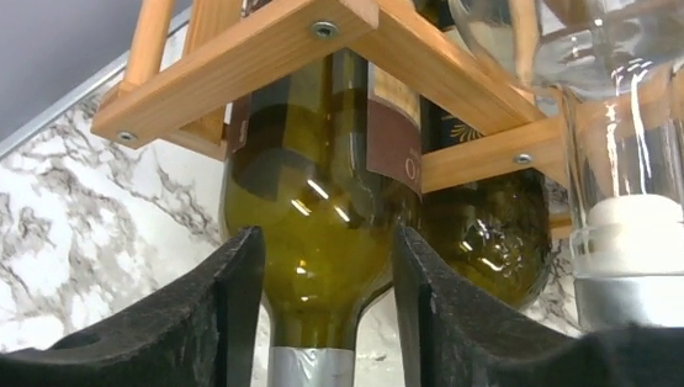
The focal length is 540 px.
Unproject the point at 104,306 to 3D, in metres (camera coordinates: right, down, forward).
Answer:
(-0.146, 0.069, 0.333)

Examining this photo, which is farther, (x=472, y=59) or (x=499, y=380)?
(x=472, y=59)

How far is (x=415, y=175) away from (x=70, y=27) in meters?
0.31

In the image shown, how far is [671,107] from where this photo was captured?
0.14 metres

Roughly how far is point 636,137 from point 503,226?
118 millimetres

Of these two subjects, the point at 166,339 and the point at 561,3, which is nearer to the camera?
the point at 166,339

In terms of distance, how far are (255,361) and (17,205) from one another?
189 mm

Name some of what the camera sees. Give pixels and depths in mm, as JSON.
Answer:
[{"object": "green wine bottle", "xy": [317, 218], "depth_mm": 169}]

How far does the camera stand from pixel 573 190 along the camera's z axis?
148 millimetres

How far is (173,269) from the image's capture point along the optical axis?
34.2 centimetres

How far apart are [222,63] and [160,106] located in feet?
0.12

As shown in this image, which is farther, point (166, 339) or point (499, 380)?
point (166, 339)

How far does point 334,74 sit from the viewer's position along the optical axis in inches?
7.39

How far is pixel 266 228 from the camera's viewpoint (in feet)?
0.56

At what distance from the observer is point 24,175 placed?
0.36m

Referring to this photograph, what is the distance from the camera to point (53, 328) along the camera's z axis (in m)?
0.33

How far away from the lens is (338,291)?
17.0cm

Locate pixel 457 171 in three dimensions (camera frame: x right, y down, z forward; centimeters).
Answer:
(4.8, -0.9, 22.2)
